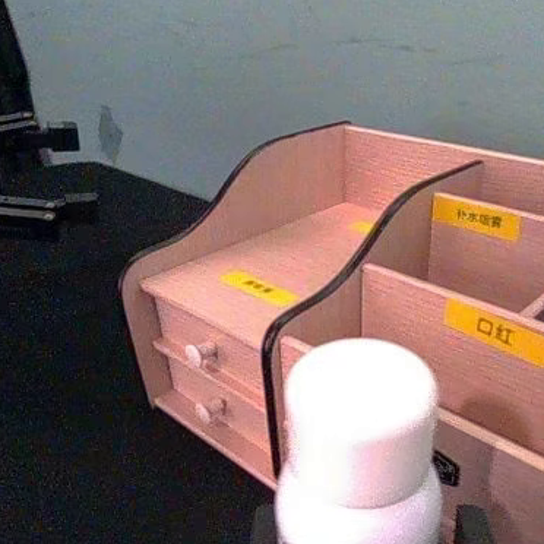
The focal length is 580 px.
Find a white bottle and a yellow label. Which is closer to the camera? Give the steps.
White bottle: at (357, 499), depth ≈ 13.0 cm
Yellow label: at (500, 334), depth ≈ 24.0 cm
Depths: 13.0 < 24.0
Closer to the camera: white bottle
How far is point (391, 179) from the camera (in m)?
0.384
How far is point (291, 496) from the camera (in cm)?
14.9
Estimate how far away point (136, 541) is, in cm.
26.9
